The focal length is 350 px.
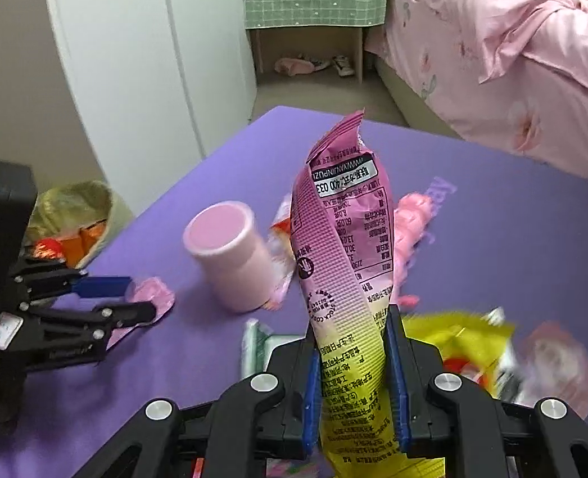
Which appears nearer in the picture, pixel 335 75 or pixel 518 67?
pixel 518 67

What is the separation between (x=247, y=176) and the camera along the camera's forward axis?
0.39m

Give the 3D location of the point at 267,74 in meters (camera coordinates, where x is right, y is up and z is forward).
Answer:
(-0.195, 1.006, 1.980)

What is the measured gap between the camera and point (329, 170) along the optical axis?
10.5 cm

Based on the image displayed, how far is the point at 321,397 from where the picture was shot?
98mm

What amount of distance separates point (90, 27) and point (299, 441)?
1.708 ft

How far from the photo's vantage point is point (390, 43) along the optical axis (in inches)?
52.54

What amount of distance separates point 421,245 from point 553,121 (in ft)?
1.28

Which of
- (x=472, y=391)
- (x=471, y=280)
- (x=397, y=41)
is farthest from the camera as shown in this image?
(x=397, y=41)

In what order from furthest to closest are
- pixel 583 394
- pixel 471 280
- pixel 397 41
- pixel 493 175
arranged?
1. pixel 397 41
2. pixel 493 175
3. pixel 471 280
4. pixel 583 394

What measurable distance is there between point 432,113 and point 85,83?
3.188ft

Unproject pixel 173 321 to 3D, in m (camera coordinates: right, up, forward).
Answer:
(-0.099, -0.066, 0.266)

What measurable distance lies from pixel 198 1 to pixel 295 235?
3.141 ft

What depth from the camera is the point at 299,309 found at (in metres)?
0.26

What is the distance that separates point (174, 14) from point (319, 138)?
524 mm

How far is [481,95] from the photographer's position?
2.138ft

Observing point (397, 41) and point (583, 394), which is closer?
point (583, 394)

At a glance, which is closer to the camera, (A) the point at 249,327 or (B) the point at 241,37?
(A) the point at 249,327

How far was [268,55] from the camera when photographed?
6.262 ft

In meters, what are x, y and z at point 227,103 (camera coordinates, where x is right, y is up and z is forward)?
(-0.248, 0.474, 1.161)

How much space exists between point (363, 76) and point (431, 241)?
1789 millimetres

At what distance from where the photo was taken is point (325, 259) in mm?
100

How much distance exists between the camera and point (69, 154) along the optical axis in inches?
15.76
